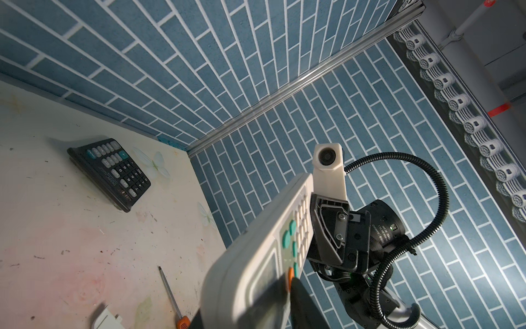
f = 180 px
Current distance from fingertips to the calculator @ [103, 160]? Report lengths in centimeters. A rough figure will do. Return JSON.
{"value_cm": 37}
